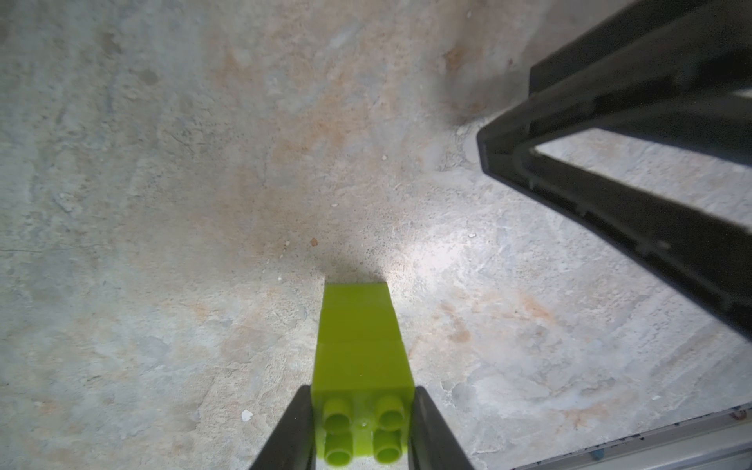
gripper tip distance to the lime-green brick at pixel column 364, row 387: 20 millimeters
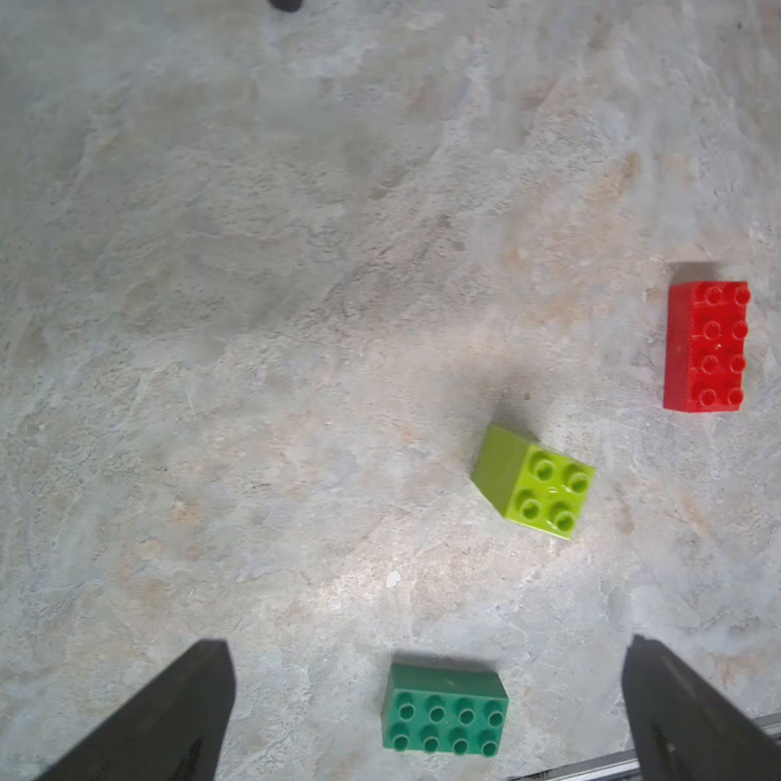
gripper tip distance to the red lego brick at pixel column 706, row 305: 213 millimeters
